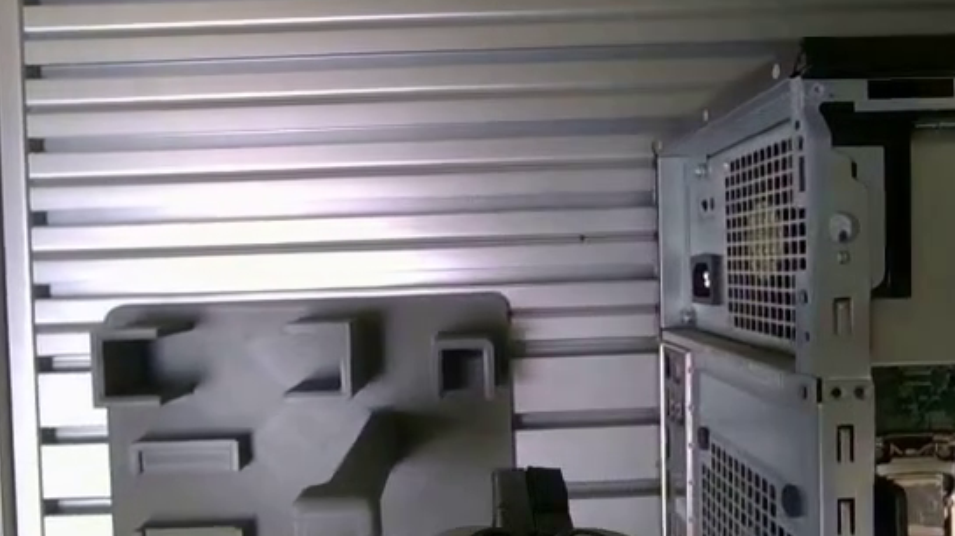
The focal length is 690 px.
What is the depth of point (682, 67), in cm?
37.0
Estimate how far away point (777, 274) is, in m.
0.256
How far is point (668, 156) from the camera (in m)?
0.359
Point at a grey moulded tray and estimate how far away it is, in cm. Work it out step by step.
Location: (284, 433)
Opposite edges: (113, 473), (514, 456)
Span in pixels = √((514 − 113)² + (473 − 456)²) = 401 px
Real span ≈ 21.5 cm
Depth = focal length × real span / span in pixels = 690 × 21.5 / 401 = 37.0 cm
